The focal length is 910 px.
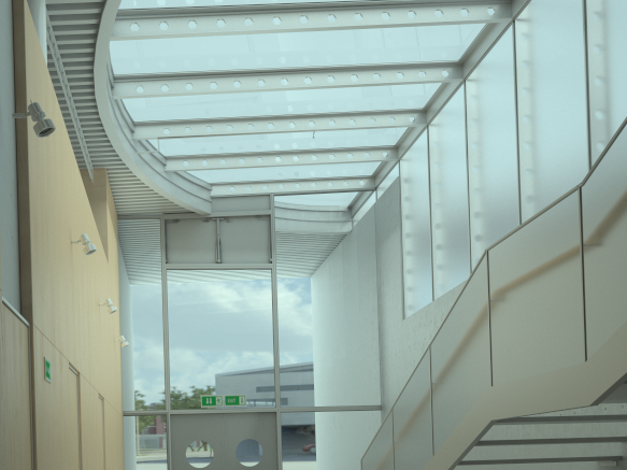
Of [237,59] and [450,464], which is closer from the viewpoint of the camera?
[450,464]

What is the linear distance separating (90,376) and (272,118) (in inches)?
223

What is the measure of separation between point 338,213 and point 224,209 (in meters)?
2.10

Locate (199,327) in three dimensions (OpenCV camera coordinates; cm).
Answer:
(-205, 165, 1649)

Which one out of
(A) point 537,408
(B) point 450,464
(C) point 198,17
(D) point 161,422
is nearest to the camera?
(A) point 537,408

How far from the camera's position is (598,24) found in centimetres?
896

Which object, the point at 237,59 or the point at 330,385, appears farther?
the point at 330,385

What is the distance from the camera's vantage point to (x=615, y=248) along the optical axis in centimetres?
494

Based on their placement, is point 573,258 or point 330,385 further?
point 330,385

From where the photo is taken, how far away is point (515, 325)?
6.25 metres

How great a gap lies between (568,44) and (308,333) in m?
8.43

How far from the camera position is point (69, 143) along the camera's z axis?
8542mm

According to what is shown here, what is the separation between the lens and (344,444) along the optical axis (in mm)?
16370

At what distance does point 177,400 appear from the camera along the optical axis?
1611 centimetres

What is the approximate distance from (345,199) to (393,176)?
1.39 m

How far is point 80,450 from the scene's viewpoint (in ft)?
27.0

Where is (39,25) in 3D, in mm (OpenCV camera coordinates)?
(-2235, -1645, 7976)

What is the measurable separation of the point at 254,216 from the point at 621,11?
953 centimetres

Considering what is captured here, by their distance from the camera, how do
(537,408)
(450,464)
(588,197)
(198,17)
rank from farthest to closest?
(198,17) > (450,464) > (537,408) > (588,197)

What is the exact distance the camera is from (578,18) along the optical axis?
939 cm

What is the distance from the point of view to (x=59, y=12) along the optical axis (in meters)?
9.03

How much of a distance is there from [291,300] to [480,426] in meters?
10.2

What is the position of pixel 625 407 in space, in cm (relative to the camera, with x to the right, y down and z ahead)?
(268, 146, 780)
